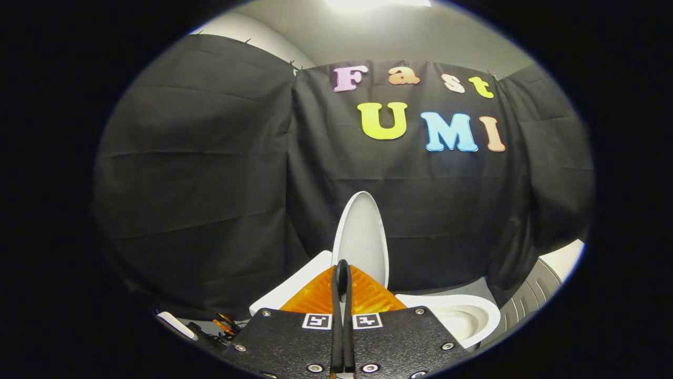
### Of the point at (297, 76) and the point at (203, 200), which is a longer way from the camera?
The point at (297, 76).

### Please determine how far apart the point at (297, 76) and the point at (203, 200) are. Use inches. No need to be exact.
49 inches.

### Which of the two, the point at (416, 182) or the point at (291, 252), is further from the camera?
The point at (291, 252).

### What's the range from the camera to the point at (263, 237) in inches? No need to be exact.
38 inches.

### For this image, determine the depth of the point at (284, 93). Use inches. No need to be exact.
40 inches.

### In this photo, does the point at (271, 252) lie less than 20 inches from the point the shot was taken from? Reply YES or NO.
NO.

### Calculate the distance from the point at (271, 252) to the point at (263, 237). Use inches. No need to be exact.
5 inches.

